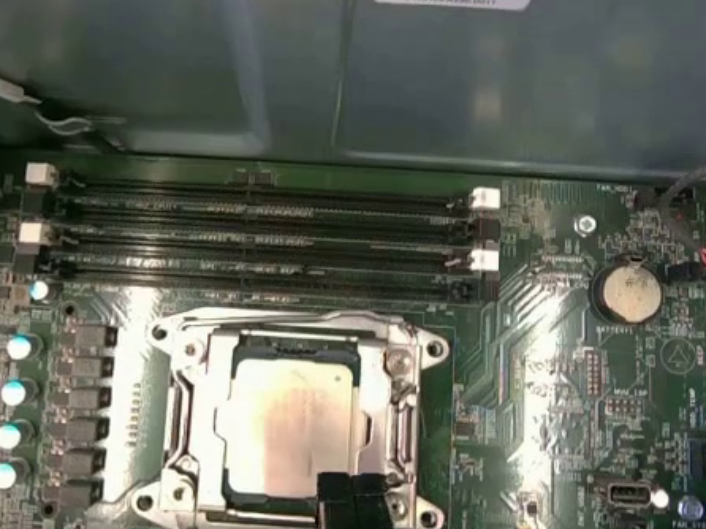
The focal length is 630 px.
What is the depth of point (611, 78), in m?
0.15
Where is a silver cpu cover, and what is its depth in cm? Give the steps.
Location: (285, 396)
Endpoints: (167, 422), (417, 430)
Span in the image = sqrt((417 - 167)^2 + (430 - 422)^2) = 250 px
Actual span ≈ 8.2 cm
Distance = focal length * actual span / span in the image = 630 * 8.2 / 250 = 20.7 cm
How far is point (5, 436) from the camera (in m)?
0.20
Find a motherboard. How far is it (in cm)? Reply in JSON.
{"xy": [91, 365], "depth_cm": 20.7}
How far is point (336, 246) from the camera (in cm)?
21.9
